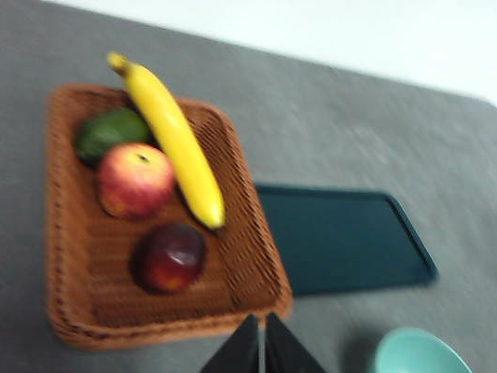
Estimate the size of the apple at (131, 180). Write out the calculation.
Real span ≈ 6.8 cm
Endpoints: (97, 180), (173, 180)
Span in the image = 173 − 97 = 76 px
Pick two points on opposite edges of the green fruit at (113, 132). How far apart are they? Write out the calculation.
Real span ≈ 7.4 cm
Endpoints: (75, 150), (142, 119)
Span in the image = √((142 − 75)² + (150 − 119)²) = 74 px
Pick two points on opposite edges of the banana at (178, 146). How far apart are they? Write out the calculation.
Real span ≈ 18.4 cm
Endpoints: (131, 61), (222, 225)
Span in the image = √((222 − 131)² + (225 − 61)²) = 188 px
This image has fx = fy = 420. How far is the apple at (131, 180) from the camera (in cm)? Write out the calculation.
Depth = focal length × real span ÷ span in the image = 420 × 6.8 ÷ 76 = 37.6 cm
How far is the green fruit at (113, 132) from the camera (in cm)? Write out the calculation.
Depth = focal length × real span ÷ span in the image = 420 × 7.4 ÷ 74 = 42.0 cm
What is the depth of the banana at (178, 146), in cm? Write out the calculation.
Depth = focal length × real span ÷ span in the image = 420 × 18.4 ÷ 188 = 41.1 cm
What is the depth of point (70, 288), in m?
0.313
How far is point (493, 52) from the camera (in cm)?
98.2
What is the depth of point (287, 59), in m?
0.809
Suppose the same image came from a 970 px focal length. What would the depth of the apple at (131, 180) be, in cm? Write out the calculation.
Depth = focal length × real span ÷ span in the image = 970 × 6.8 ÷ 76 = 86.8 cm
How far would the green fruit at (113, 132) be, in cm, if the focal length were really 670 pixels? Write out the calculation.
Depth = focal length × real span ÷ span in the image = 670 × 7.4 ÷ 74 = 67.0 cm
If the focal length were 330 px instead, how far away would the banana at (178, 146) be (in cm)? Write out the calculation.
Depth = focal length × real span ÷ span in the image = 330 × 18.4 ÷ 188 = 32.3 cm
